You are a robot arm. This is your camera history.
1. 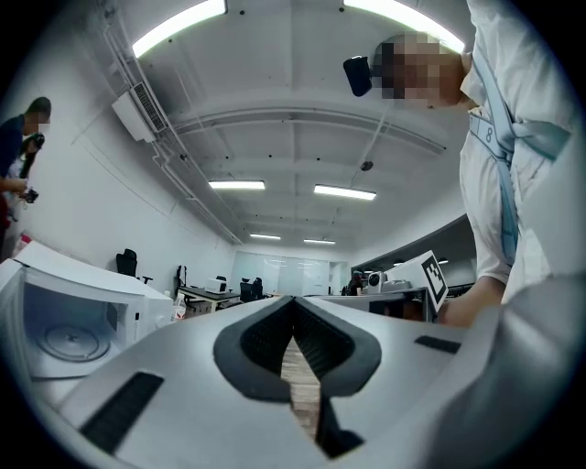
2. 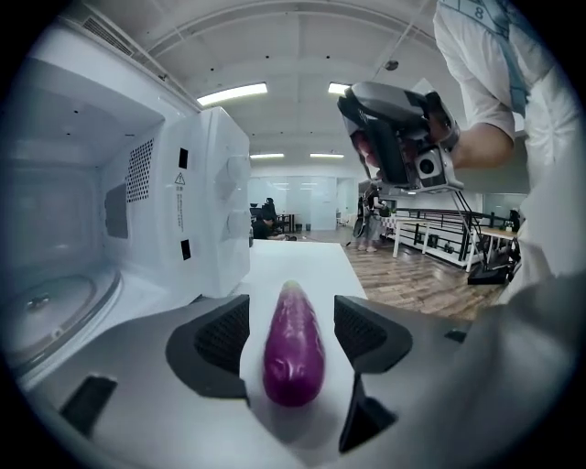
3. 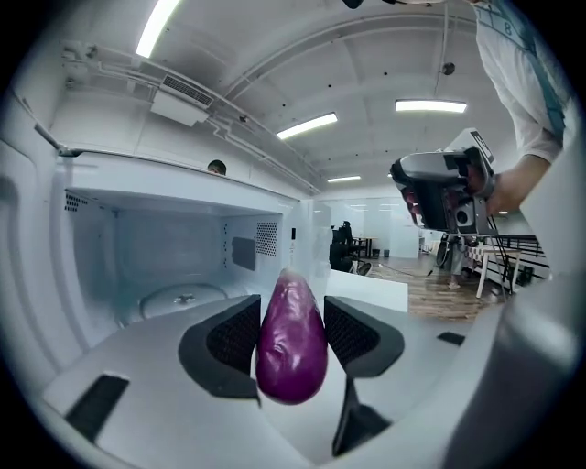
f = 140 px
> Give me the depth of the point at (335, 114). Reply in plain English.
The z-distance from the camera to the point at (335, 114) is 1.75 m.
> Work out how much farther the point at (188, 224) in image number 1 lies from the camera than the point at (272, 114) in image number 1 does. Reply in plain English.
The distance from the camera to the point at (188, 224) in image number 1 exceeds that to the point at (272, 114) in image number 1 by 1.49 m.
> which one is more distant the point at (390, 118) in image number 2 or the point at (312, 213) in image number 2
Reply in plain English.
Looking at the point at (390, 118) in image number 2 and the point at (312, 213) in image number 2, the one further back is the point at (312, 213) in image number 2.
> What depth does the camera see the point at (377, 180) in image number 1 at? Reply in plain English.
The point at (377, 180) in image number 1 sits 2.84 m from the camera.
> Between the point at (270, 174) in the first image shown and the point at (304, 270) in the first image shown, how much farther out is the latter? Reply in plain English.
The range offset of the point at (304, 270) in the first image shown beyond the point at (270, 174) in the first image shown is 2.18 m.
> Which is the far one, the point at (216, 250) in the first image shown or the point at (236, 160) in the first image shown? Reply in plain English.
Of the two, the point at (216, 250) in the first image shown and the point at (236, 160) in the first image shown, the farther is the point at (216, 250) in the first image shown.
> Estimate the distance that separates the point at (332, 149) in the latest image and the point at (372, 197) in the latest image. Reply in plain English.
The distance separating the point at (332, 149) in the latest image and the point at (372, 197) in the latest image is roughly 2.31 m.
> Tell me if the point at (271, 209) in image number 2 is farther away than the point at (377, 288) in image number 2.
yes
